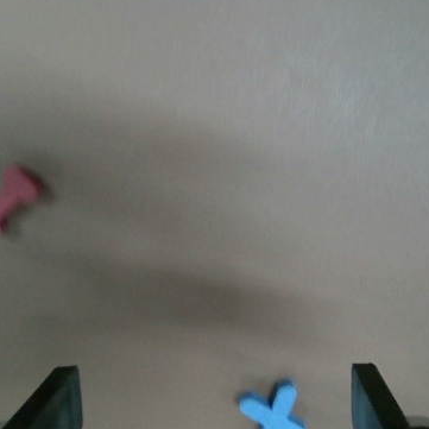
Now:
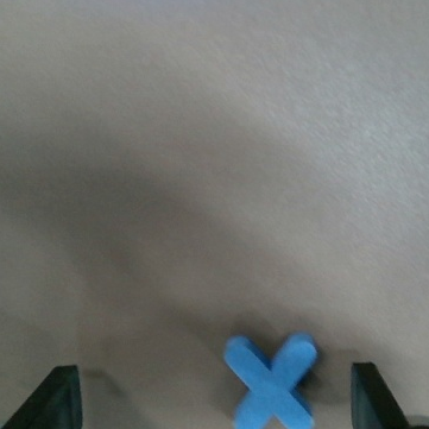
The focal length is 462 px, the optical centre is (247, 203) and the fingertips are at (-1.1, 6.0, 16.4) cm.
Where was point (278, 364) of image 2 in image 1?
[273, 404]
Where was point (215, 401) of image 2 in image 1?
out of view
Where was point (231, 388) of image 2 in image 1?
[249, 423]
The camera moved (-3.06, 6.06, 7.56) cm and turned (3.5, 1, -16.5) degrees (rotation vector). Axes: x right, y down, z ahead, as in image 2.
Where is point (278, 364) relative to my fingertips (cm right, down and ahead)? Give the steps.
In image 1: (273, 404)
Lens distortion: small
With the camera's turn undone = (273, 404) rotated by (-3.5, -1, 16.5) degrees = (202, 436)
Shift in x = 202 - 278 = -76 px
Pixels from centre = 202 - 247 = -45 px
Depth = (focal length · move right - pixels from centre · move ahead) / shift = (462 · (-3.06) - (-45) · 7.56) / (-76) = (-1413.72 - (-340.2)) / (-76) = -1073.52 / (-76) = 14.1 cm
Right of the camera = (x - centre x) · depth / focal length = (278 - 247) · 14.1 / 462 = 0.9 cm
Down from the camera = (y - centre y) · depth / focal length = (364 - 203) · 14.1 / 462 = 4.9 cm
From the fingertips = (right, down, depth) - fingertips = (0.9, 4.9, 14.1) - (-1.1, 6.0, 16.4) = (2.0, -1.1, -2.3) cm
Is that point where the fingertips would close? maybe
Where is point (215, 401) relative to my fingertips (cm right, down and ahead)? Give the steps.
In image 1: out of view, so can't triangulate
Depth by eye ≈ 14.8 cm
Right of the camera = (x - centre x) · depth / focal length = (215 - 247) · 14.8 / 462 = -1.0 cm
Down from the camera = (y - centre y) · depth / focal length = (401 - 203) · 14.8 / 462 = 6.3 cm
From the fingertips = (right, down, depth) - fingertips = (-1.0, 6.3, 14.8) - (-1.1, 6.0, 16.4) = (0.1, 0.3, -1.6) cm
Is that point where the fingertips would close? yes
